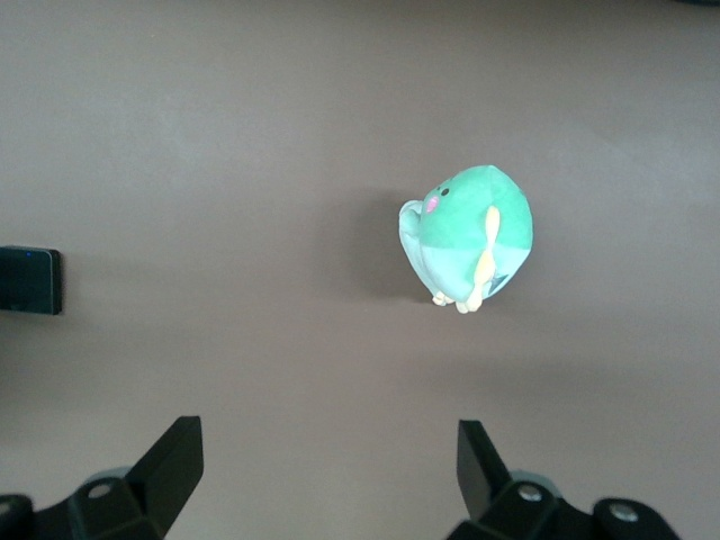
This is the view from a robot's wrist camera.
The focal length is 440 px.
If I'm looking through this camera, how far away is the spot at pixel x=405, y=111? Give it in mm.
~529 millimetres
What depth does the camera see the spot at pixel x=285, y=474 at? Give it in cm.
~59.7 centimetres
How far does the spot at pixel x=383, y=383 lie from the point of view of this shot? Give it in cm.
~57.8 centimetres
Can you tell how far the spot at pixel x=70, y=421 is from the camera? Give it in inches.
~23.1 inches
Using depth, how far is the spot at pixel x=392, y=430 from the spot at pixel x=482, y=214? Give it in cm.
~34.6 centimetres
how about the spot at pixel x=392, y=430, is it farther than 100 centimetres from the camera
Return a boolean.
False
